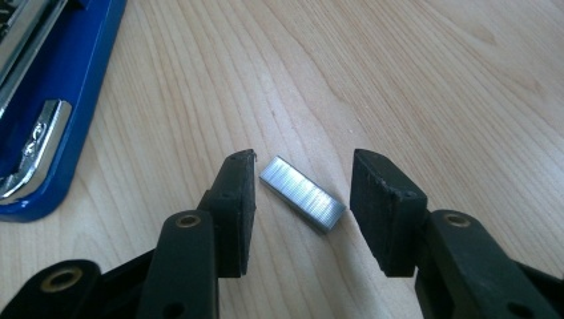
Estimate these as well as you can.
### How far away does the spot at pixel (x=302, y=77) sit from the point where this was shot?
[A] 4 in
[B] 3 in
[C] 6 in
[C] 6 in

### Can you tell if the spot at pixel (x=140, y=269) is closer to the camera than the spot at pixel (x=13, y=208)?
[A] No
[B] Yes
[B] Yes

### Tell me how far into the scene the spot at pixel (x=40, y=178) sits, measured from the camera. [inches] Roughly is fine.
5 in

### Please tell me whether the spot at pixel (x=409, y=217) or the spot at pixel (x=131, y=27) is farther from the camera.
[A] the spot at pixel (x=131, y=27)
[B] the spot at pixel (x=409, y=217)
[A] the spot at pixel (x=131, y=27)

### Let me know the depth of the spot at pixel (x=218, y=68).
[A] 10 in
[B] 4 in
[C] 6 in
[D] 16 in
[C] 6 in

### How far off is the spot at pixel (x=131, y=27) from the spot at pixel (x=40, y=178)?
[A] 7 in
[B] 4 in
[C] 2 in
[D] 1 in
[B] 4 in

